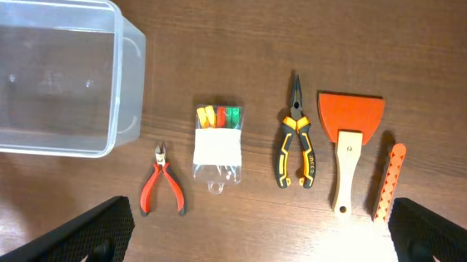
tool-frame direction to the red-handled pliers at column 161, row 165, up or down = down
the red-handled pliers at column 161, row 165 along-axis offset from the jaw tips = 258 millimetres
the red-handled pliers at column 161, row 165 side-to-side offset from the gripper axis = left 145 millimetres
